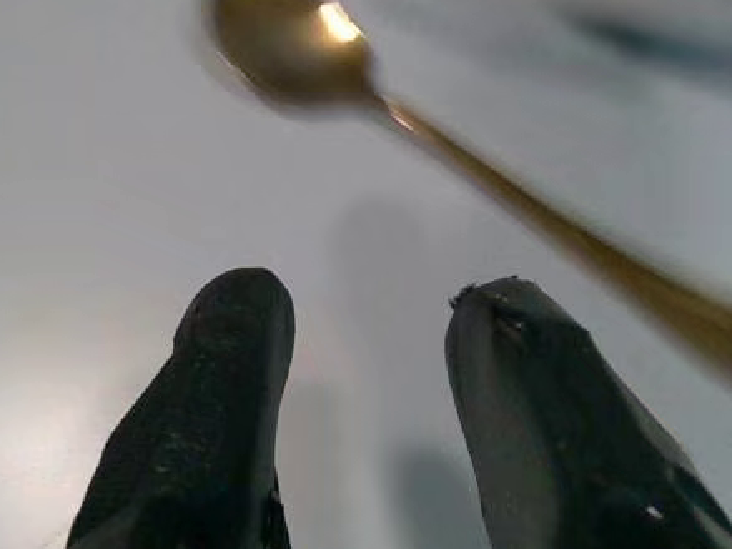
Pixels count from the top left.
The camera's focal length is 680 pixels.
Depth estimate for the spoon near (441, 133), please. Measure in centimetres. Number only.
=> 18.3
How far off is the spoon near (441, 133) from point (168, 448) (centimetres)? Number only.
=> 13.7
I want to know how far point (558, 423) is from the camera. Measure in centimetres. Number only.
=> 7.0
